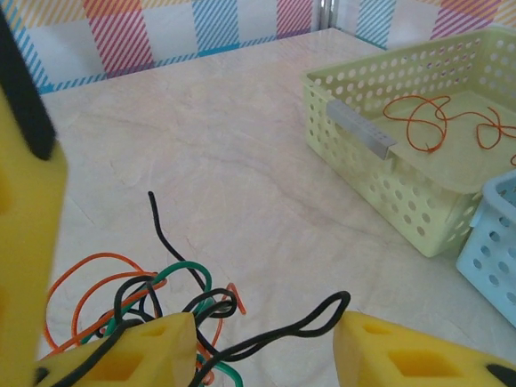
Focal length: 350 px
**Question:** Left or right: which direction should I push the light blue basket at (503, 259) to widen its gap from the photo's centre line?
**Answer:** Right

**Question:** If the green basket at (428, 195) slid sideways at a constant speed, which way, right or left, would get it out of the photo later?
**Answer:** Left

